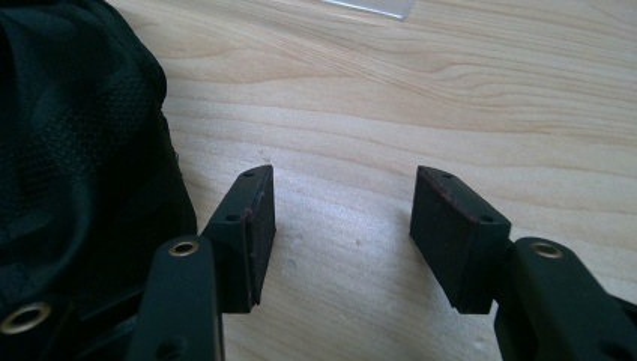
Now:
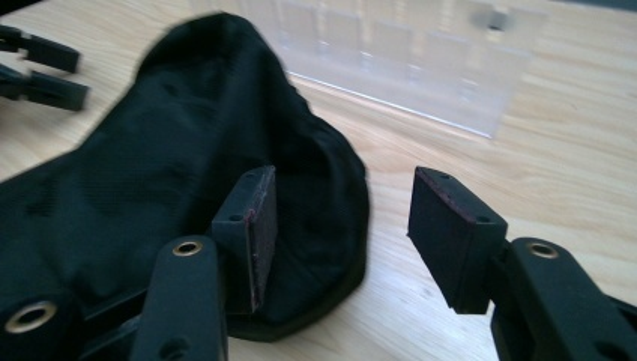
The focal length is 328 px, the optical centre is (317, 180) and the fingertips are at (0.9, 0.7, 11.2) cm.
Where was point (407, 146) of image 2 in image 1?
[282, 43]
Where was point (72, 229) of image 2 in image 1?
out of view
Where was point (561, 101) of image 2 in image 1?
out of view
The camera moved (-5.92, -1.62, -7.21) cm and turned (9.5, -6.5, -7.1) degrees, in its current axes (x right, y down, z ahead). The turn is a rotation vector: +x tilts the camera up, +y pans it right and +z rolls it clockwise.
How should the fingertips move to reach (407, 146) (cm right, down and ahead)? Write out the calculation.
Match in image 1: (282, 43)
Lens distortion: small
Corrected for the turn = (282, 43) rotated by (-9.5, 6.5, 7.1) degrees = (333, 103)
Shift in x = 333 − 407 = -74 px
Pixels from centre = 333 − 317 = 16 px
Depth = (focal length × move right − pixels from centre × move ahead) ÷ shift = (328 × (-5.92) − 16 × (-7.21)) ÷ (-74) = (-1941.76 − (-115.36)) ÷ (-74) = -1826.4 ÷ (-74) = 24.7 cm
Right of the camera = (x − centre x) × depth ÷ focal length = (407 − 317) × 24.7 ÷ 328 = 6.8 cm
Down from the camera = (y − centre y) × depth ÷ focal length = (146 − 180) × 24.7 ÷ 328 = -2.6 cm
Offset = (right, down, depth) − fingertips = (6.8, -2.6, 24.7) − (0.9, 0.7, 11.2) = (5.9, -3.3, 13.5) cm
Would the fingertips close on that exact spot? no
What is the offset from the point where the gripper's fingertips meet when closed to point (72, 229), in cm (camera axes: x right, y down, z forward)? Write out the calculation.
Match in image 1: out of view, so can't triangulate
Estimated depth ≈ 14.9 cm
Right of the camera ≈ -11.3 cm
Down from the camera ≈ 2.3 cm
Offset = (right, down, depth) − fingertips = (-11.3, 2.3, 14.9) − (0.9, 0.7, 11.2) = (-12.2, 1.6, 3.7) cm
Would the fingertips close on that exact spot? no
